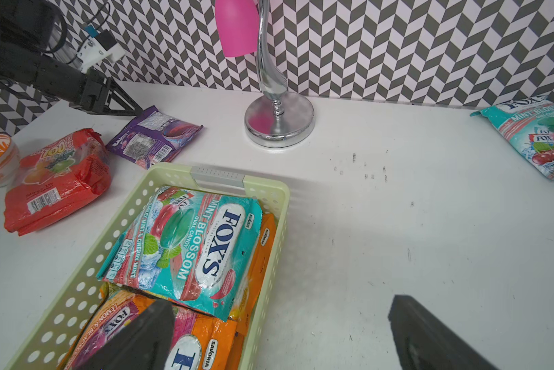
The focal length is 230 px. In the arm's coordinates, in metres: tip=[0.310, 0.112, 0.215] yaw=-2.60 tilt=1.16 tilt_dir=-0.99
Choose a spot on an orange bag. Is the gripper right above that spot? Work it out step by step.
Orange bag: at (249, 289)
Going straight down, the gripper lands at: (286, 351)
Error right in the picture ~ -0.038 m
Error up in the picture ~ 0.051 m
Picture right, in the arm's axes = (cos(yaw), sin(yaw)) = (cos(-2.60), sin(-2.60)) = (-0.857, -0.516)
Picture up, in the arm's axes = (-sin(yaw), cos(yaw)) = (0.516, -0.857)
Move = error right * picture right + error up * picture up = -0.038 * (-0.857, -0.516) + 0.051 * (0.516, -0.857) = (0.059, -0.024) m
Goal = tip + move = (0.310, 0.112) + (0.059, -0.024) = (0.369, 0.088) m
Length of the move = sqrt(0.059**2 + (-0.024)**2) = 0.064 m
Lined up (within 0.02 m)? 0.064 >= 0.02, so no
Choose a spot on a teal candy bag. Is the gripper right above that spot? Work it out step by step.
Teal candy bag: at (181, 254)
Going straight down, the gripper lands at: (286, 351)
Error right in the picture ~ -0.113 m
Error up in the picture ~ 0.078 m
Picture right, in the arm's axes = (cos(yaw), sin(yaw)) = (cos(-2.60), sin(-2.60)) = (-0.857, -0.516)
Picture up, in the arm's axes = (-sin(yaw), cos(yaw)) = (0.516, -0.857)
Move = error right * picture right + error up * picture up = -0.113 * (-0.857, -0.516) + 0.078 * (0.516, -0.857) = (0.137, -0.009) m
Goal = tip + move = (0.310, 0.112) + (0.137, -0.009) = (0.447, 0.103) m
Length of the move = sqrt(0.137**2 + (-0.009)**2) = 0.137 m
Lined up (within 0.02 m)? 0.137 >= 0.02, so no
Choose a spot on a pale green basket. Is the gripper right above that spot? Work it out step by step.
Pale green basket: at (66, 316)
Going straight down, the gripper lands at: (286, 351)
Error right in the picture ~ -0.237 m
Error up in the picture ~ 0.025 m
Picture right, in the arm's axes = (cos(yaw), sin(yaw)) = (cos(-2.60), sin(-2.60)) = (-0.857, -0.516)
Picture up, in the arm's axes = (-sin(yaw), cos(yaw)) = (0.516, -0.857)
Move = error right * picture right + error up * picture up = -0.237 * (-0.857, -0.516) + 0.025 * (0.516, -0.857) = (0.216, 0.101) m
Goal = tip + move = (0.310, 0.112) + (0.216, 0.101) = (0.526, 0.213) m
Length of the move = sqrt(0.216**2 + 0.101**2) = 0.238 m
Lined up (within 0.02 m)? 0.238 >= 0.02, so no
